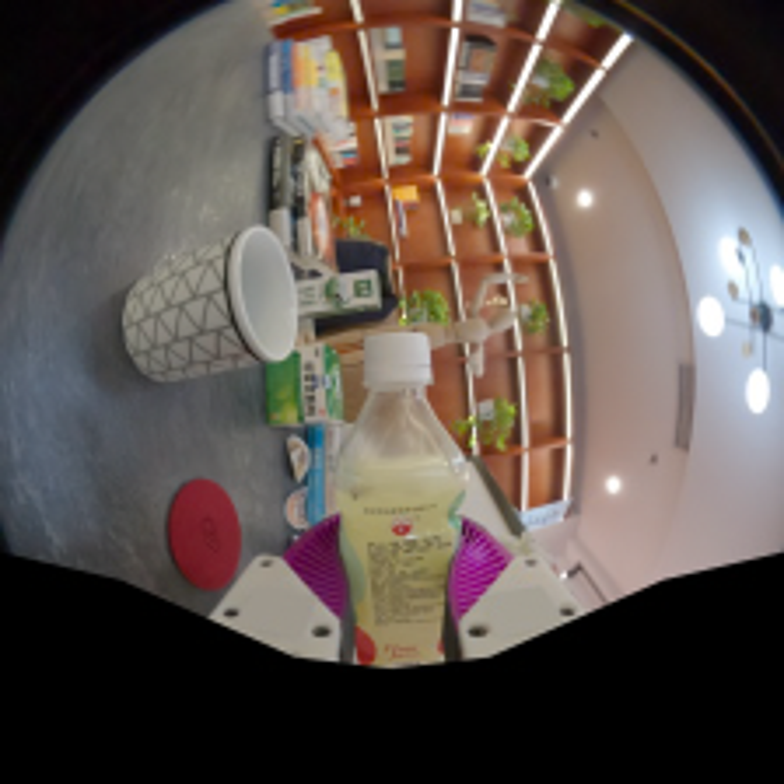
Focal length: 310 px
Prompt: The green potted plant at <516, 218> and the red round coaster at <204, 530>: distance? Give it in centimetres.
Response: 270.6 cm

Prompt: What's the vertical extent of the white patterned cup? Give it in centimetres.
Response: 9.3 cm

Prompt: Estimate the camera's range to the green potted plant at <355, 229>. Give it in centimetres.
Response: 198.1 cm

